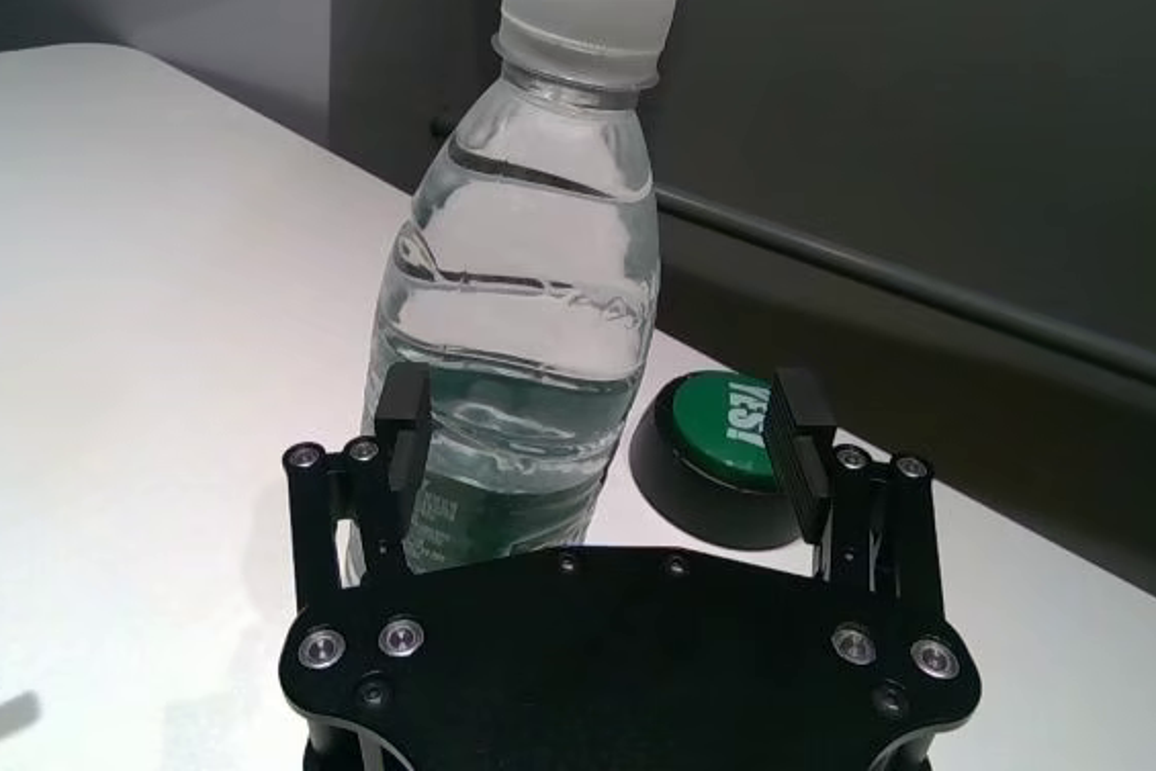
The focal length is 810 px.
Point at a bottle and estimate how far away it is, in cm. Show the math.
Position in the image: (522, 281)
Edge pixels: (400, 234), (655, 294)
Size in pixels = sqrt((655 - 400)^2 + (294 - 234)^2) = 262 px
True size: about 5.3 cm
Depth = focal length * true size / size in pixels = 810 * 5.3 / 262 = 16.4 cm
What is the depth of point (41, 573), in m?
0.27
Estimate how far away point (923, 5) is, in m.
0.72
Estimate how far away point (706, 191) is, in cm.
89.6
